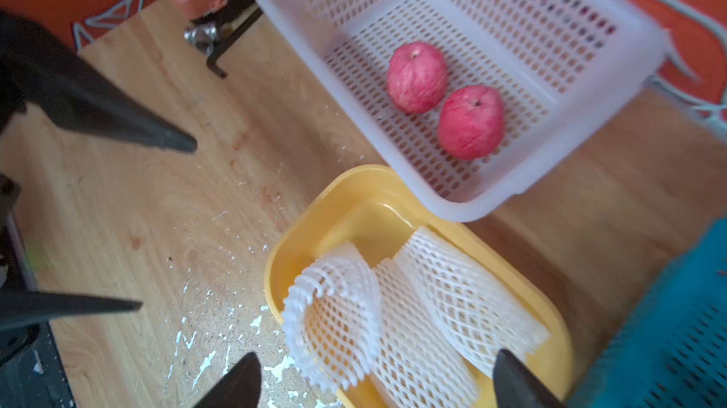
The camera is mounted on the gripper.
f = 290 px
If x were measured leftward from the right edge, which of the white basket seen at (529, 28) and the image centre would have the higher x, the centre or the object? The centre.
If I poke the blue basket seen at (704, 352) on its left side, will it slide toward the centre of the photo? No.
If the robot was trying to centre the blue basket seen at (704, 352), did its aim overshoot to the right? No.
